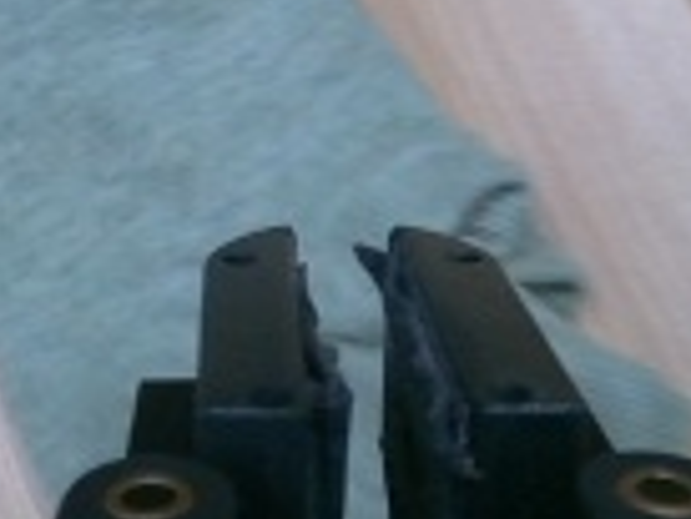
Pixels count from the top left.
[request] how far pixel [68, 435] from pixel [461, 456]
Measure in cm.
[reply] approximately 10.2 centimeters
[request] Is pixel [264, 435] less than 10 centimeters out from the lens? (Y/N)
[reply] Y
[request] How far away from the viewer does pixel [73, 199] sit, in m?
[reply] approximately 0.167 meters
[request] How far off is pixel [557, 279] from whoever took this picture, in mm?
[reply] approximately 168 millimeters
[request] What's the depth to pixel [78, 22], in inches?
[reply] approximately 6.5 inches
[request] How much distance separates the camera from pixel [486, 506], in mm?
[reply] approximately 74 millimeters
